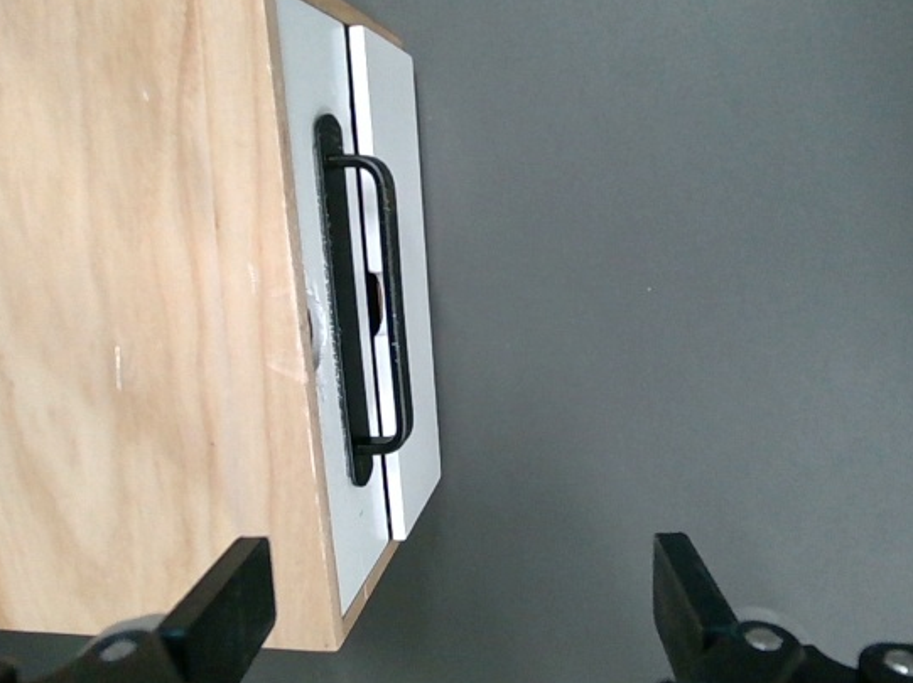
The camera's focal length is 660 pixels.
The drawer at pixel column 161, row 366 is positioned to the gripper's left.
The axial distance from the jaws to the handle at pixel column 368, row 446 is eight inches.
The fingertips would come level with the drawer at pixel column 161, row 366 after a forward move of six inches.
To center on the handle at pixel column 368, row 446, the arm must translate left.
